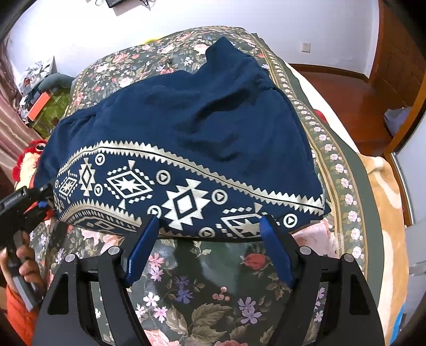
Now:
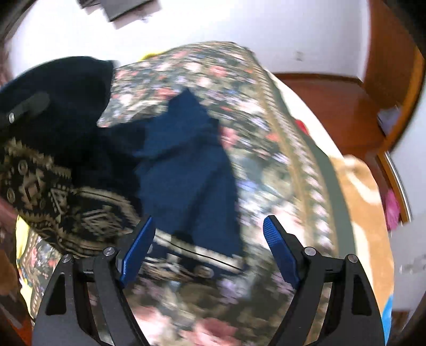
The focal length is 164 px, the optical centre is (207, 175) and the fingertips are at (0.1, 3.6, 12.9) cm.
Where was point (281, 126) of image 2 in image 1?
[301, 112]
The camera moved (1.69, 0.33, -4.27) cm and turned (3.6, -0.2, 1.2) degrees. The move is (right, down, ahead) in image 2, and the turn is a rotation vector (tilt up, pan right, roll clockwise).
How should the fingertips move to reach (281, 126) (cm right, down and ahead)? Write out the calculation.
Same point in image 1: (301, 112)
Lens distortion: too large to triangulate
Depth by eye ≈ 26.6 cm
Right of the camera ≈ 13.4 cm
Down from the camera ≈ -8.9 cm
Offset = (right, down, depth) − fingertips = (13.4, -8.9, 26.6) − (0.1, 3.6, 12.9) = (13.3, -12.5, 13.7) cm
Between the fingers? no
